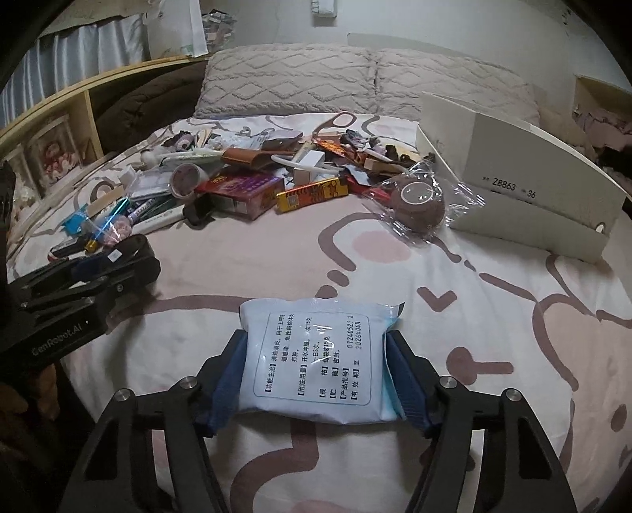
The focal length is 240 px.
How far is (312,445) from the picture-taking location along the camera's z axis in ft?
0.283

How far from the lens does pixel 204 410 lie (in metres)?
0.063

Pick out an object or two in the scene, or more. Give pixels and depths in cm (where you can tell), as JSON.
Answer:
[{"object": "box", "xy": [533, 169]}, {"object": "sachet", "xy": [316, 362], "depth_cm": 9.8}]

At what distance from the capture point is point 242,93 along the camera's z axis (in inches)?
25.28

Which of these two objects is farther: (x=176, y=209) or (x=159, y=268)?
(x=176, y=209)

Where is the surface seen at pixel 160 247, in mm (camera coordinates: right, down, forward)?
(-146, -23, 191)

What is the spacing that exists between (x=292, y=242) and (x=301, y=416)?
13.0cm

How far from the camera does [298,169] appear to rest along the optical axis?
0.236 metres

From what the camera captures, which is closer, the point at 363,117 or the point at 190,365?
the point at 190,365

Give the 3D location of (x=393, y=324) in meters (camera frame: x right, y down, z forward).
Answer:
(0.039, 0.027, 0.119)

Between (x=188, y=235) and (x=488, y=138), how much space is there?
10.98 inches

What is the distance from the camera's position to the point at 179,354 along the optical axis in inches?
4.55

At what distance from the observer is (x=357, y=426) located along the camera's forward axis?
0.092 m

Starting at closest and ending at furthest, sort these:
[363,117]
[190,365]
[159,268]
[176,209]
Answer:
[190,365] < [159,268] < [176,209] < [363,117]

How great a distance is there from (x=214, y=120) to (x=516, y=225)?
2.341 ft

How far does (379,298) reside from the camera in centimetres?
14.1

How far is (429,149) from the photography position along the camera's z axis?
0.281m
